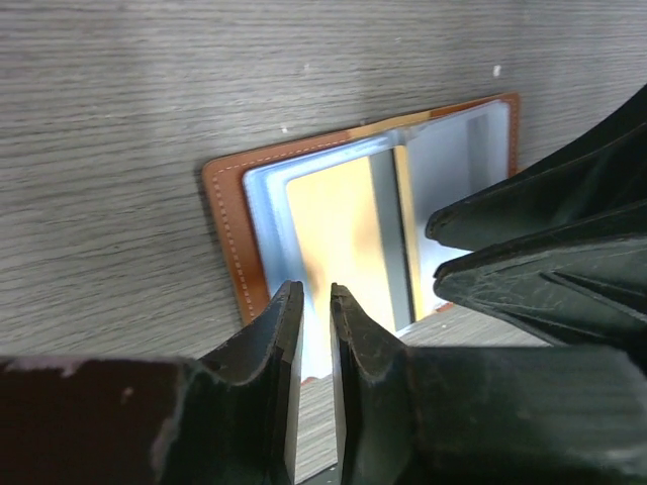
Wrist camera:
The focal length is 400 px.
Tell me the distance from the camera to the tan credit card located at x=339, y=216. Roughly 158 millimeters.
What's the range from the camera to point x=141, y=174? Around 126 millimeters.
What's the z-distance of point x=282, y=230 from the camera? About 148 millimeters.
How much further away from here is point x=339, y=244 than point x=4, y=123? Just about 54 millimeters.
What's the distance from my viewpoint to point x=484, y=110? Estimated at 183 millimeters.
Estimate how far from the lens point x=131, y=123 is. Approximately 121 millimeters.
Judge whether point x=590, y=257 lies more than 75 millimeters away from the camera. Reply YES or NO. YES.
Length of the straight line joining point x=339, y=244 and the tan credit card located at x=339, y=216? It's about 11 millimeters.
